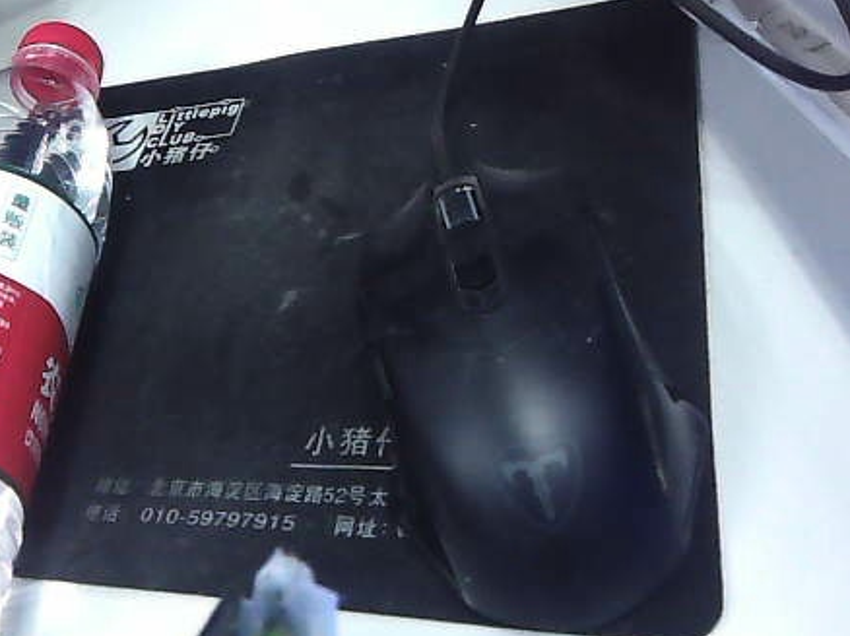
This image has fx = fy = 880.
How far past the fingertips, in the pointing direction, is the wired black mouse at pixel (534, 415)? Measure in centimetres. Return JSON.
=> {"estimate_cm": 6.8}
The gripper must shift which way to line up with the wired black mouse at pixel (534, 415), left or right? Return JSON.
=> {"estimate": "right"}
